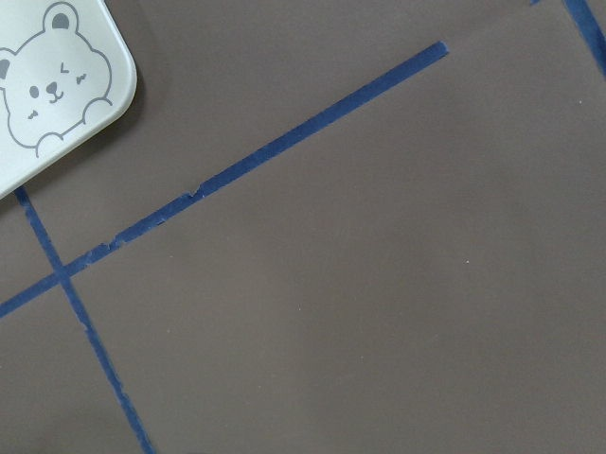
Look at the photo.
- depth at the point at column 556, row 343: 27 centimetres
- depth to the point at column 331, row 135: 29 centimetres
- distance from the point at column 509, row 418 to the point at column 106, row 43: 38 centimetres
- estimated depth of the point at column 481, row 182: 27 centimetres
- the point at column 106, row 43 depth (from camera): 32 centimetres
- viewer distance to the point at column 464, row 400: 28 centimetres
